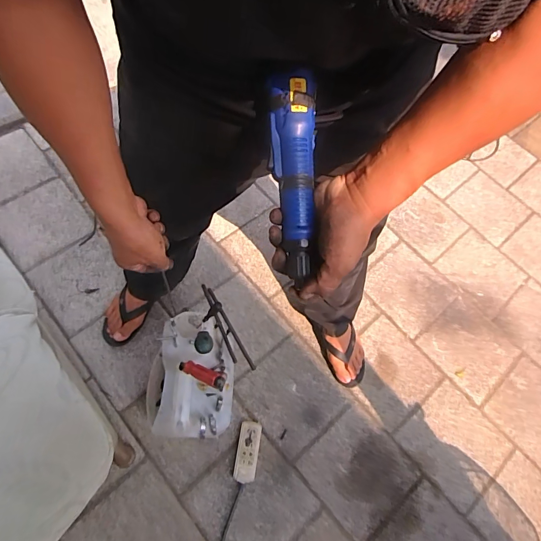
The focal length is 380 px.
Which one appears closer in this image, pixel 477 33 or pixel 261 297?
pixel 477 33

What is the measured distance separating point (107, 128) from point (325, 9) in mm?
255

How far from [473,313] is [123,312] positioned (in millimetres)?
1039

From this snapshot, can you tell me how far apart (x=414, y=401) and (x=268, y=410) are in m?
0.405

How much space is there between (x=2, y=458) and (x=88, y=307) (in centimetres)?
58.8

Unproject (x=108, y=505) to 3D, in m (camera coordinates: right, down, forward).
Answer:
(-0.371, 0.538, 0.869)

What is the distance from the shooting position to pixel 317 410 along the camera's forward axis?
102.7 cm

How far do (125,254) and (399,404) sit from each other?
0.856 m

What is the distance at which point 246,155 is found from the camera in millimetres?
582

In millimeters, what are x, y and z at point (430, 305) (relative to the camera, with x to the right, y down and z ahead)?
(499, 110, 1184)

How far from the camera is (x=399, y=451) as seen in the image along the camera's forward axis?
994mm

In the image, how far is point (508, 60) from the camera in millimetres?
296

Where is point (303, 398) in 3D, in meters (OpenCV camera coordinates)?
(0.089, 0.349, 1.038)

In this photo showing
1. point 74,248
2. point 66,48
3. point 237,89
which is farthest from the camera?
point 74,248

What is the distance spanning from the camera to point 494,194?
1399 mm

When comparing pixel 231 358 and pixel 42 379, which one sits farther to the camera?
pixel 231 358

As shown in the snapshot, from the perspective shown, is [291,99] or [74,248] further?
[74,248]

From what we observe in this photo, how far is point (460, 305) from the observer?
1.201m

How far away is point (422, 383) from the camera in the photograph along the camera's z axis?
107.6cm

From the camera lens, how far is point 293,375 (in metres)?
1.060

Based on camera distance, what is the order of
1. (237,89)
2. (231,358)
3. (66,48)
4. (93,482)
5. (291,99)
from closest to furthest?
(66,48) < (291,99) < (237,89) < (93,482) < (231,358)

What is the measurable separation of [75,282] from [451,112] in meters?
1.061

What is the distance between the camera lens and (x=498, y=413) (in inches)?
41.61
